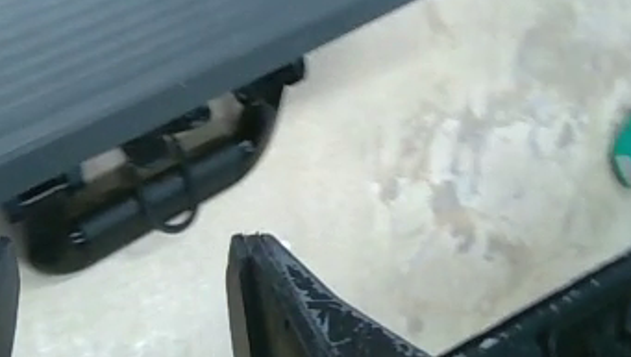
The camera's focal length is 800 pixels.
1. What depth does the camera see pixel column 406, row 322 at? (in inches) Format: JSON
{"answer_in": 19.0}
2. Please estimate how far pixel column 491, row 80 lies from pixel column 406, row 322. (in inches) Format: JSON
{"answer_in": 6.4}
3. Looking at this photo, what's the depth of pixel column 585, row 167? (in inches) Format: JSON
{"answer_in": 23.4}
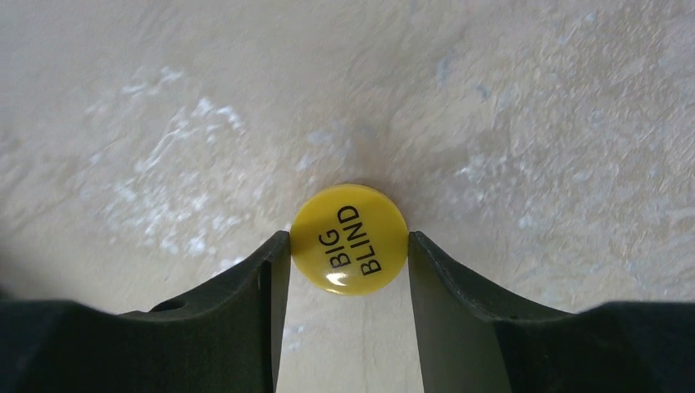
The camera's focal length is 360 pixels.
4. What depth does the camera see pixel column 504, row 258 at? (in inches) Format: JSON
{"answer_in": 6.4}
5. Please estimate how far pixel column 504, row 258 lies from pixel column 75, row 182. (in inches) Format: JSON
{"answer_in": 7.9}
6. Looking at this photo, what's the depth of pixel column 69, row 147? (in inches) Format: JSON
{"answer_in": 6.2}
